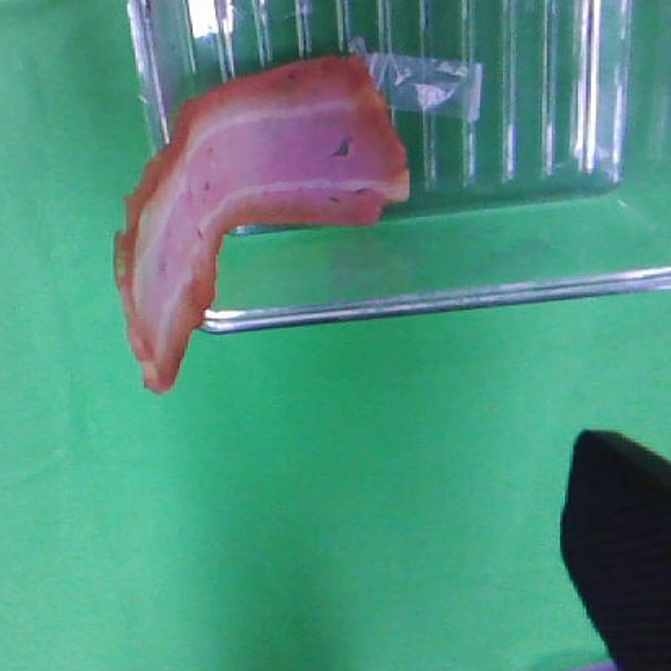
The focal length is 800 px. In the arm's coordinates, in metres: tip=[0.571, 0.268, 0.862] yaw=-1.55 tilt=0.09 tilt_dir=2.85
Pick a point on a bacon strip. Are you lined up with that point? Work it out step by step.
Bacon strip: pixel (291, 144)
Where the gripper would land: (248, 205)
Error right in the image ≈ 0.011 m
Error up in the image ≈ 0.018 m
Image right, in the arm's axes = (cos(yaw), sin(yaw)) = (cos(-1.55), sin(-1.55)) = (0.021, -1.000)
Image up, in the arm's axes = (-sin(yaw), cos(yaw)) = (1.000, 0.021)
Move = error right × image right + error up × image up = 0.011 × (0.021, -1.000) + 0.018 × (1.000, 0.021) = (0.018, -0.011) m
Goal = tip + move = (0.571, 0.268) + (0.018, -0.011) = (0.589, 0.257) m
Distance to move = √(0.018² + (-0.011)²) = 0.021 m
Lined up (within 0.02 m)? 0.021 ≥ 0.02, so no
